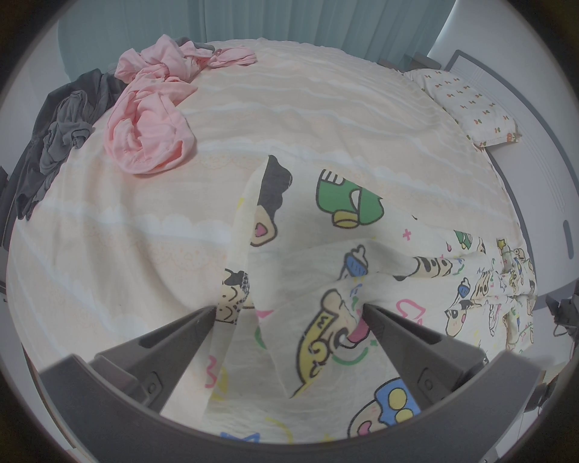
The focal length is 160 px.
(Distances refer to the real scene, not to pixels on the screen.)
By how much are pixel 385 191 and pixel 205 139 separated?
172mm

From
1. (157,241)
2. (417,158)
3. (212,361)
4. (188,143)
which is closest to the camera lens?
(212,361)

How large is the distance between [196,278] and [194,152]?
0.349 feet

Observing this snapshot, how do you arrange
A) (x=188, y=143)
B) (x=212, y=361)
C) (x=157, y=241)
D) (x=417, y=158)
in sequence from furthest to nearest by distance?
(x=417, y=158)
(x=188, y=143)
(x=157, y=241)
(x=212, y=361)

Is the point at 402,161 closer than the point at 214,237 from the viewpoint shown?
No

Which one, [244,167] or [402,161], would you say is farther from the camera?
[402,161]

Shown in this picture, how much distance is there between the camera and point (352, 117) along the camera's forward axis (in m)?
0.16

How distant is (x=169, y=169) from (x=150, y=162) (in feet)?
0.08

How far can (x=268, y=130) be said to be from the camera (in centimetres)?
13.2

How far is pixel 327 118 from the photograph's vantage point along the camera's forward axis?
0.495ft

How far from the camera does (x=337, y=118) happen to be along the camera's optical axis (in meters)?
0.15

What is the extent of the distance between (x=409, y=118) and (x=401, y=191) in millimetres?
230

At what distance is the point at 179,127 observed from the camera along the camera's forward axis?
121 millimetres

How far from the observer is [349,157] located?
12.9 cm

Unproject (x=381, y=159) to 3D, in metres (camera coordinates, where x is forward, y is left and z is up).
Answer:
(0.137, -0.094, 0.073)

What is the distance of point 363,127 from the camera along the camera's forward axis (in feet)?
0.51

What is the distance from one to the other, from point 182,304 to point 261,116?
7.09 inches

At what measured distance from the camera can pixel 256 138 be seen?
0.13 m

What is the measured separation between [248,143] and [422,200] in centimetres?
17.9

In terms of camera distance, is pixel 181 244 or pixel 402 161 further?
pixel 402 161

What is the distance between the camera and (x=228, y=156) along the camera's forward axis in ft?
0.38

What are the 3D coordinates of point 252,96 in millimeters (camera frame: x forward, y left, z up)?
(160, 46, 174)

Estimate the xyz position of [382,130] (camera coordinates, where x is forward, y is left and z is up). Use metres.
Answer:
(0.162, -0.122, 0.132)
